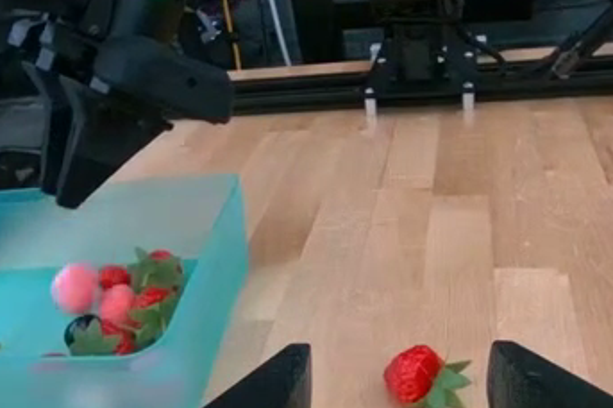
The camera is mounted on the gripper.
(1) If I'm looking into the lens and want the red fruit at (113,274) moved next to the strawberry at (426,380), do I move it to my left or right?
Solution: Left
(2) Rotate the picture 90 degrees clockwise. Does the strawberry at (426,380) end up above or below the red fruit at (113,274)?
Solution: Below
